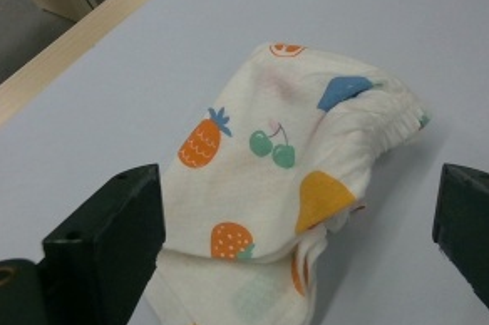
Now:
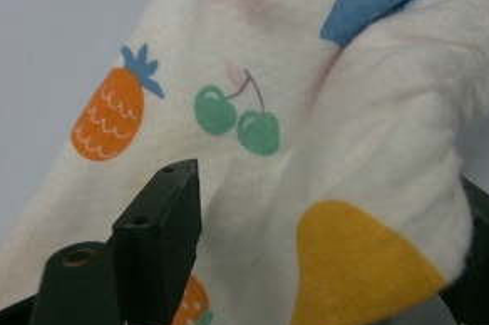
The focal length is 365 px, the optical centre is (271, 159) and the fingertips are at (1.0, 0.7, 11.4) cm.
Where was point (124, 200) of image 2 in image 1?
[208, 188]
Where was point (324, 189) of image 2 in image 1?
[313, 169]
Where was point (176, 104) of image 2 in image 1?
[239, 140]
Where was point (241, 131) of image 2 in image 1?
[275, 155]
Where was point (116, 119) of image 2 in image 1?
[204, 147]
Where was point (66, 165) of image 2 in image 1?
[175, 169]
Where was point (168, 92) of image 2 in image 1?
[234, 134]
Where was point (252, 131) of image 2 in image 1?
[280, 155]
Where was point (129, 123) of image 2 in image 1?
[211, 149]
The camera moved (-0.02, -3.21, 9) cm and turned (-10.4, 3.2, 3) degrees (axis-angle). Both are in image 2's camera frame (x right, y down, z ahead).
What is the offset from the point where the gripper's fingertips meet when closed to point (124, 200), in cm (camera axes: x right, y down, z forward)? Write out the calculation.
Match in image 1: (208, 188)
Lens distortion: small
With the camera's turn undone = (208, 188) rotated by (10.4, -3.2, -3) degrees = (187, 125)
Disparity in y = 125 - 200 = -75 px
Pixels from centre = 125 - 159 = -34 px
Depth = (focal length * move down - pixels from centre * move ahead) / disparity = (365 * (-3.21) - (-34) * 9) / (-75) = (-1171.65 - (-306)) / (-75) = -865.65 / (-75) = 11.5 cm
Right of the camera = (x - centre x) * depth / focal length = (124 - 271) * 11.5 / 365 = -4.6 cm
Down from the camera = (y - centre y) * depth / focal length = (200 - 159) * 11.5 / 365 = 1.3 cm
From the fingertips = (right, down, depth) - fingertips = (-4.6, 1.3, 11.5) - (1.0, 0.7, 11.4) = (-5.6, 0.6, 0.1) cm
Between the fingers? no
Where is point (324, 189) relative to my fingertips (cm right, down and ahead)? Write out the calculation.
Match in image 1: (313, 169)
Lens distortion: small
With the camera's turn undone = (313, 169) rotated by (10.4, -3.2, -3) degrees = (292, 101)
Disparity in y = 101 - 189 = -88 px
Pixels from centre = 101 - 159 = -58 px
Depth = (focal length * move down - pixels from centre * move ahead) / disparity = (365 * (-3.21) - (-58) * 9) / (-88) = (-1171.65 - (-522)) / (-88) = -649.65 / (-88) = 7.4 cm
Right of the camera = (x - centre x) * depth / focal length = (324 - 271) * 7.4 / 365 = 1.1 cm
Down from the camera = (y - centre y) * depth / focal length = (189 - 159) * 7.4 / 365 = 0.6 cm
From the fingertips = (right, down, depth) - fingertips = (1.1, 0.6, 7.4) - (1.0, 0.7, 11.4) = (0.1, -0.1, -4.0) cm
Between the fingers? maybe
